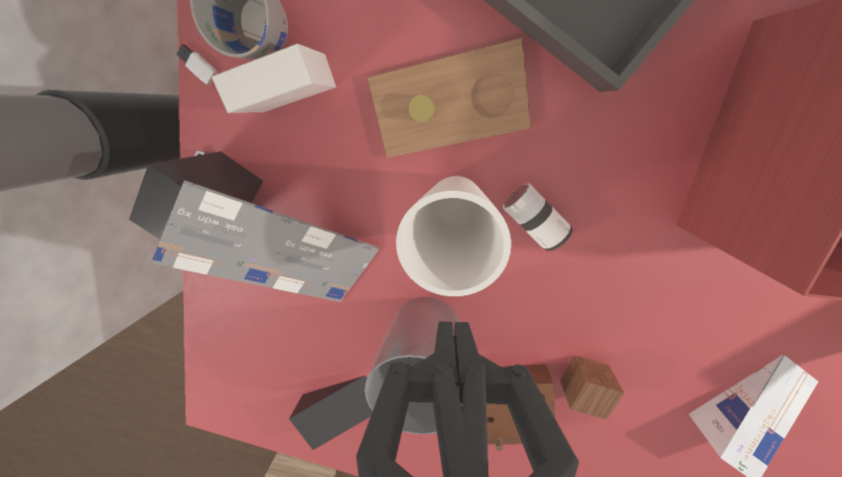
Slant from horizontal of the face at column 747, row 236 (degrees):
90°
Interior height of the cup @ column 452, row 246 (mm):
110 millimetres
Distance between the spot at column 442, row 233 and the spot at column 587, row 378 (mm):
226 millimetres
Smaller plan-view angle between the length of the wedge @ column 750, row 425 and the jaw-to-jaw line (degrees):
55°
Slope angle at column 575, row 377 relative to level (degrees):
90°
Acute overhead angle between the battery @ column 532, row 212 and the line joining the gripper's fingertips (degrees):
43°
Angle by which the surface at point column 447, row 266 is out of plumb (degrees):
6°
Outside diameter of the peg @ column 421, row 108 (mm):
22 millimetres
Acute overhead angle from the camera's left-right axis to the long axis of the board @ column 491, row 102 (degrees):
12°
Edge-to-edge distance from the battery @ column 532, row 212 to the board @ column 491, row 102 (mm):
49 millimetres
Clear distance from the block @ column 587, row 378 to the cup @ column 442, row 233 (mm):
199 millimetres
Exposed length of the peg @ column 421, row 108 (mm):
15 millimetres
